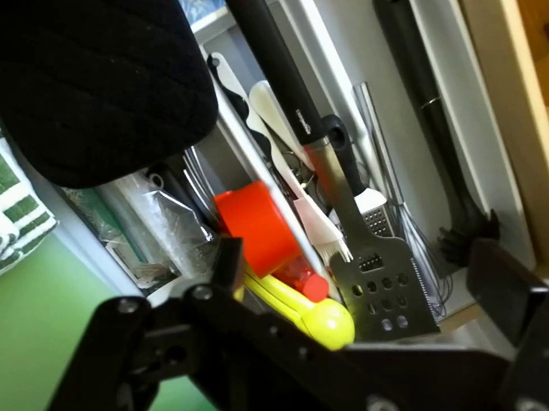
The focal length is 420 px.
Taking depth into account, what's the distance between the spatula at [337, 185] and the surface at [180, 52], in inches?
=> 7 inches
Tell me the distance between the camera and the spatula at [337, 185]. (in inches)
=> 16 inches
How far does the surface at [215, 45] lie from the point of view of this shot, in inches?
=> 15 inches
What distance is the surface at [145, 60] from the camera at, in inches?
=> 13 inches
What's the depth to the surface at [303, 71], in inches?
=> 16 inches
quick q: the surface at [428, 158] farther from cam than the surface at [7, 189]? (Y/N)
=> Y
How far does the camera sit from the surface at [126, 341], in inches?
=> 4 inches
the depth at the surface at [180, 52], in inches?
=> 13 inches
